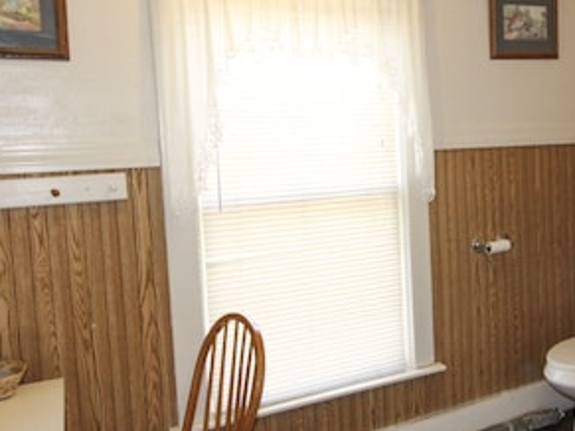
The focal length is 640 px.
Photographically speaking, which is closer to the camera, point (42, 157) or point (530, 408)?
point (42, 157)

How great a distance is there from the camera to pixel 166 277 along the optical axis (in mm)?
2179

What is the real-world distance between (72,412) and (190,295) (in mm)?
481

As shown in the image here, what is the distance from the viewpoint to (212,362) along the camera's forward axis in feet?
6.84

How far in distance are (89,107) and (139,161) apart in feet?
0.70

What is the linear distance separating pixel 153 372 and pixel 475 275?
1288 millimetres

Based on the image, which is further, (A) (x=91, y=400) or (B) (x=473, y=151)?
(B) (x=473, y=151)

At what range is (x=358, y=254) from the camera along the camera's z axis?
2430 mm

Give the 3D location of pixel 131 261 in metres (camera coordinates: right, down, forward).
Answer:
(-0.48, 0.14, 2.15)

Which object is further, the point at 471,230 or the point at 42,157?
the point at 471,230

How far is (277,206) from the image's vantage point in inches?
90.4

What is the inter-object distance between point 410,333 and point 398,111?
87 cm

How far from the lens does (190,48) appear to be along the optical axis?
2.09m

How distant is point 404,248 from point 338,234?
281mm

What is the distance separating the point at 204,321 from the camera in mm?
2216

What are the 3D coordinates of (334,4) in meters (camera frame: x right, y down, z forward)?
(0.17, -0.74, 2.24)

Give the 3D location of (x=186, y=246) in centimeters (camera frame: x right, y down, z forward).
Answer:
(-31, 10, 218)

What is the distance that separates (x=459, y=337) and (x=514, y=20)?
1344mm

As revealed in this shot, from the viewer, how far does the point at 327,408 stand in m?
2.40

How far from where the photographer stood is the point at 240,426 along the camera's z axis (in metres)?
1.74

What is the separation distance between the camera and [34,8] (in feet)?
6.57
